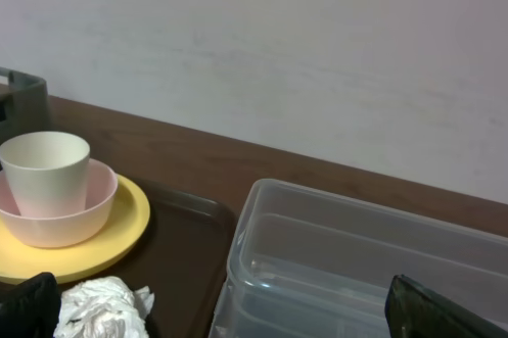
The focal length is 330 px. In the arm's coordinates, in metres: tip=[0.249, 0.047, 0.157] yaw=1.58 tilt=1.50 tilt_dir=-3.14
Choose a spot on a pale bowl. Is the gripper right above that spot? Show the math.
Pale bowl: pixel (53, 233)
Where the gripper would land: below the picture
Gap right in the picture: about -0.136 m
Gap up in the picture: about 0.169 m
Picture right, in the arm's axes = (cos(yaw), sin(yaw)) = (cos(1.58), sin(1.58)) = (-0.009, 1.000)
Picture up, in the arm's axes = (-sin(yaw), cos(yaw)) = (-1.000, -0.009)
Move = gap right * picture right + gap up * picture up = -0.136 * (-0.009, 1.000) + 0.169 * (-1.000, -0.009) = (-0.168, -0.138) m
New position = tip + move = (0.249, 0.047) + (-0.168, -0.138) = (0.081, -0.091) m
Length of the move = sqrt((-0.168)^2 + (-0.138)^2) = 0.217 m
Lined up (within 0.02 m)? 0.217 >= 0.02, so no
